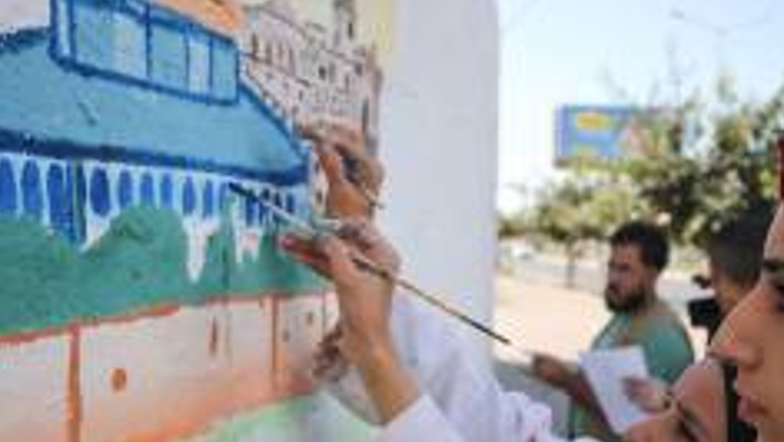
<question>Judging from the image, how far is the point at (765, 380) from the paintbrush at pixel (373, 267)?</question>
<answer>About 20.8 cm</answer>
<question>Please identify which of the point at (765, 380) and the paintbrush at pixel (373, 267) is nearest the camera.</question>
<answer>The point at (765, 380)</answer>
